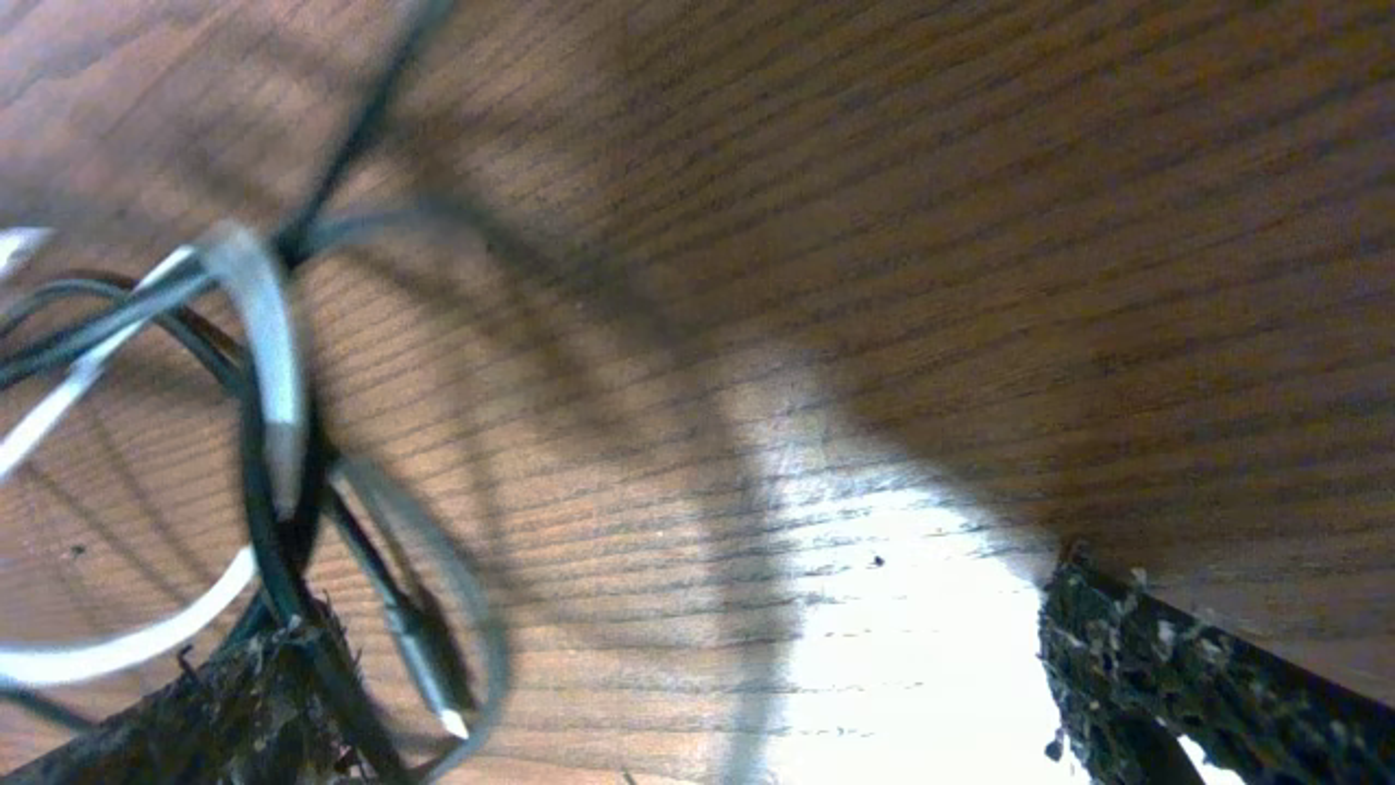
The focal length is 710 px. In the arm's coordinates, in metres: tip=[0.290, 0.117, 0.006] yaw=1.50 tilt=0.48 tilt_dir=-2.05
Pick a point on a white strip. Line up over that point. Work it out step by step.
White strip: at (35, 666)
Going straight down, the gripper lands at: (751, 572)
Error right in the image: about -0.281 m
Error up in the image: about -0.107 m
Image right, in the arm's axes = (cos(yaw), sin(yaw)) = (cos(1.50), sin(1.50)) = (0.071, 0.997)
Image up, in the arm's axes = (-sin(yaw), cos(yaw)) = (-0.997, 0.071)
Move = error right * image right + error up * image up = -0.281 * (0.071, 0.997) + (-0.107) * (-0.997, 0.071) = (0.087, -0.288) m
Goal = tip + move = (0.290, 0.117) + (0.087, -0.288) = (0.377, -0.171) m
Distance to move = sqrt(0.087^2 + (-0.288)^2) = 0.301 m
Lined up before moving (within 0.02 m)? 0.301 >= 0.02, so no
